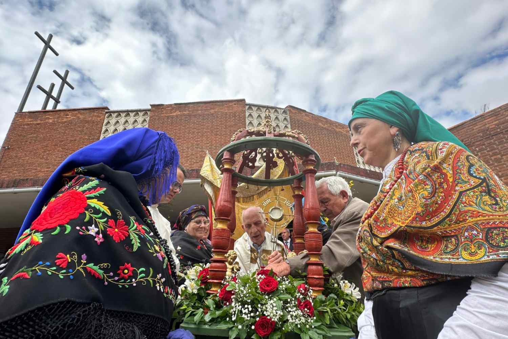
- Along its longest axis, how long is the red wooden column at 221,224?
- 0.69 metres
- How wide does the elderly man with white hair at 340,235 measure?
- 0.42 metres
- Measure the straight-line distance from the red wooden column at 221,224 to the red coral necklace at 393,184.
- 0.87 metres
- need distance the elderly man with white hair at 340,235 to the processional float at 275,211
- 0.36 metres
